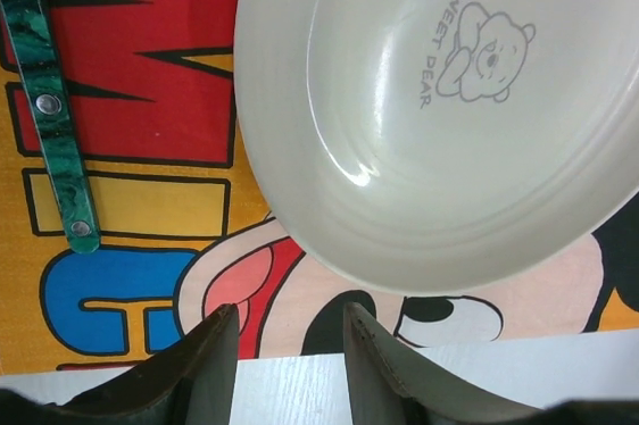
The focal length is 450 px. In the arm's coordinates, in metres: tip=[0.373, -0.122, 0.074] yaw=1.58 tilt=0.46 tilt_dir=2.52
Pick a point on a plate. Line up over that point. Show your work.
Plate: at (441, 134)
Spot straight below the gripper: (256, 244)
Offset right in the image ≈ 0.079 m
Offset up in the image ≈ 0.043 m
Image right, in the arm's axes = (cos(yaw), sin(yaw)) = (cos(1.58), sin(1.58)) = (-0.009, 1.000)
Image up, in the arm's axes = (-sin(yaw), cos(yaw)) = (-1.000, -0.009)
Move = offset right × image right + offset up × image up = 0.079 × (-0.009, 1.000) + 0.043 × (-1.000, -0.009) = (-0.044, 0.079) m
New position = tip + move = (0.373, -0.122) + (-0.044, 0.079) = (0.329, -0.043) m
Length of the move = √((-0.044)² + 0.079²) = 0.090 m
Lined up before moving (within 0.02 m)? 0.090 ≥ 0.02, so no
